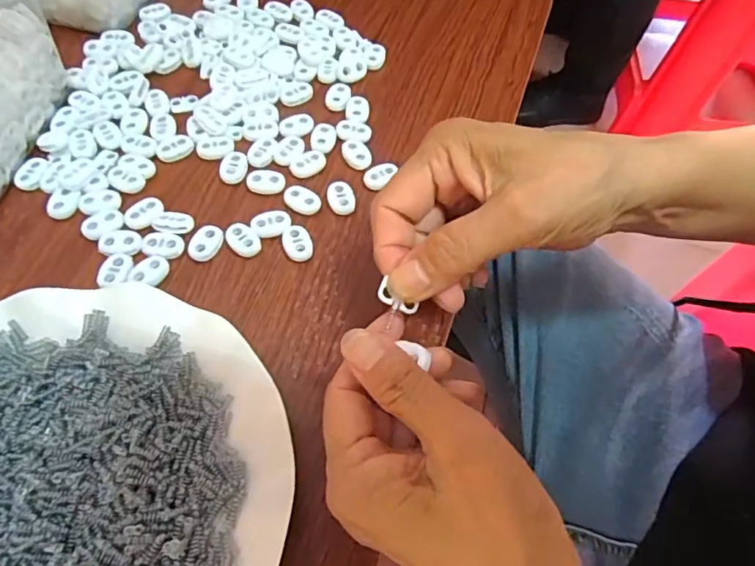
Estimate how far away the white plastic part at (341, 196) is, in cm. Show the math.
Edge pixels: (341, 181), (341, 215)
Real size ≈ 2.0 cm
Size in pixels = 215 - 181 = 34 px
Focal length ≈ 550 px
Distance = focal length * real size / size in pixels = 550 * 2.0 / 34 = 32.4 cm
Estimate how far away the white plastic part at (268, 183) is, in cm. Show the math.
Edge pixels: (245, 182), (286, 182)
Real size ≈ 2.4 cm
Size in pixels = 286 - 245 = 41 px
Distance = focal length * real size / size in pixels = 550 * 2.4 / 41 = 32.2 cm
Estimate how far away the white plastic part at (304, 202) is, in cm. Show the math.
Edge pixels: (284, 192), (320, 209)
Real size ≈ 2.3 cm
Size in pixels = sqrt((320 - 284)^2 + (209 - 192)^2) = 40 px
Distance = focal length * real size / size in pixels = 550 * 2.3 / 40 = 31.6 cm
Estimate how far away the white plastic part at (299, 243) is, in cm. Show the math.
Edge pixels: (297, 225), (297, 262)
Real size ≈ 2.1 cm
Size in pixels = 262 - 225 = 37 px
Distance = focal length * real size / size in pixels = 550 * 2.1 / 37 = 31.2 cm
